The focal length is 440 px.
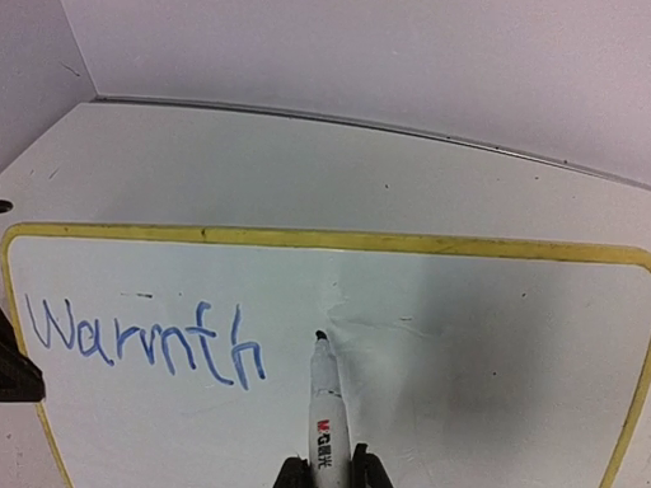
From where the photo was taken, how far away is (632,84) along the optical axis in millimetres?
376

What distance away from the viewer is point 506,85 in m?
0.459

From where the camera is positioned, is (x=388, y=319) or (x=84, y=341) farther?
(x=84, y=341)

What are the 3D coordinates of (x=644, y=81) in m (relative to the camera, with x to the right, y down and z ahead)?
(0.343, -0.178, 0.367)

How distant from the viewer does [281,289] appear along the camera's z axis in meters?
0.156

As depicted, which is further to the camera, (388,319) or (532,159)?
(532,159)

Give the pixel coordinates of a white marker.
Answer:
(323, 426)

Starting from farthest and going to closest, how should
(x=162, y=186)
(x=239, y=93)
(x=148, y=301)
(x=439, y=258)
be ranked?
(x=239, y=93) > (x=162, y=186) > (x=148, y=301) > (x=439, y=258)

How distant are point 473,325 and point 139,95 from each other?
806 mm

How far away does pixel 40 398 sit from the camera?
198mm

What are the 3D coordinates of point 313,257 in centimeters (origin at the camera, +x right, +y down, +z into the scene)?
(-0.4, 0.5, 15.0)

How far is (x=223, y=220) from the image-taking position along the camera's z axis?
1.506 feet

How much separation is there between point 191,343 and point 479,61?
44.3 centimetres

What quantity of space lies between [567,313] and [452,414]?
0.057m

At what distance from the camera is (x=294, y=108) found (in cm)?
63.0

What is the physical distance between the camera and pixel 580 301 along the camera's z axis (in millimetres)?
132

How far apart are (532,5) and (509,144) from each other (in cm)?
18.4

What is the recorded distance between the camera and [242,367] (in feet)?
0.548
